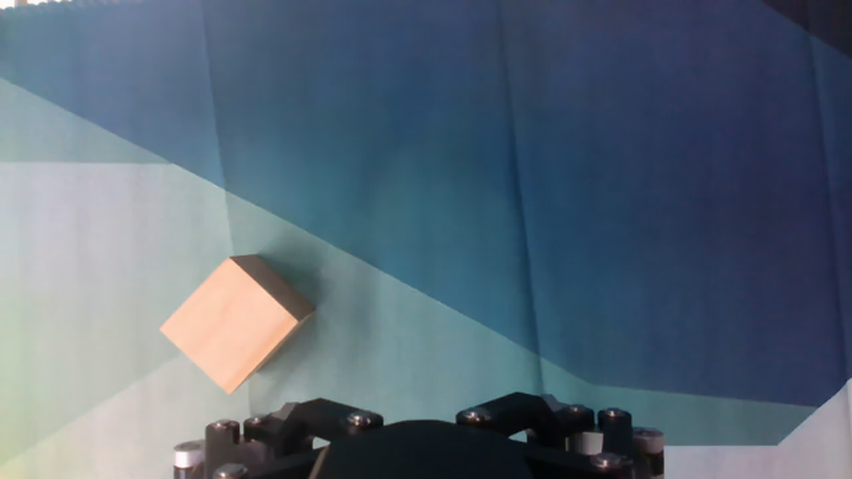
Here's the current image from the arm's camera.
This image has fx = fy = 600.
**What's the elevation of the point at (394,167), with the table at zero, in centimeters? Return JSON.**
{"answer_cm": 0}

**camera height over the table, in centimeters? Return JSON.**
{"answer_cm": 42}

